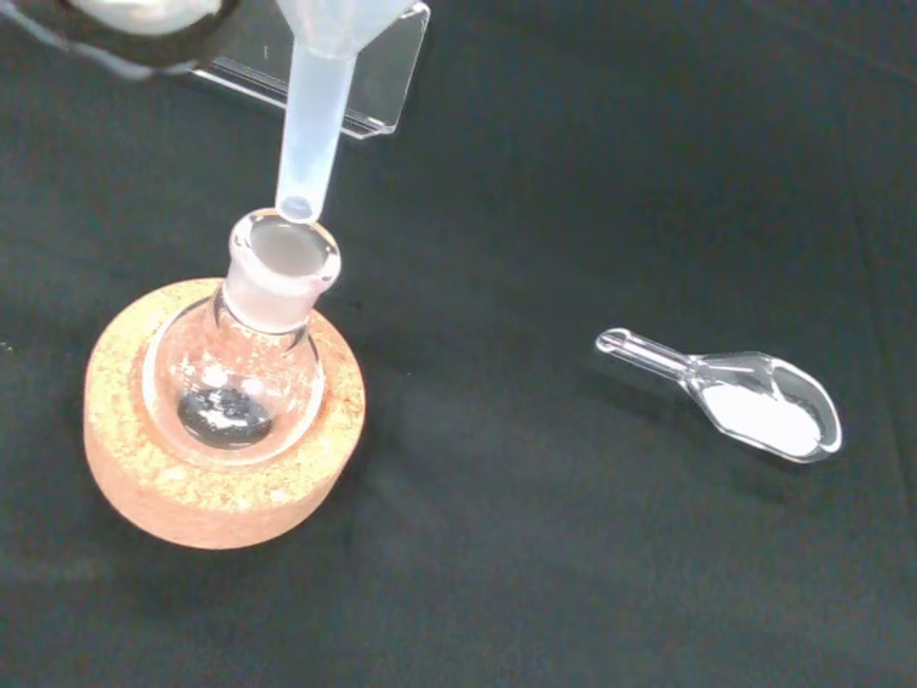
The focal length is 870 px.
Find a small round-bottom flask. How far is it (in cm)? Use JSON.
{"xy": [234, 379], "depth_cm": 23.9}
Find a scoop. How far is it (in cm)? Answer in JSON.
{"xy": [760, 400], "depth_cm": 36.1}
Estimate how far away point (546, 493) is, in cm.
31.2
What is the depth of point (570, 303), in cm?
36.7
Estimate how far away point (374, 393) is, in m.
0.308
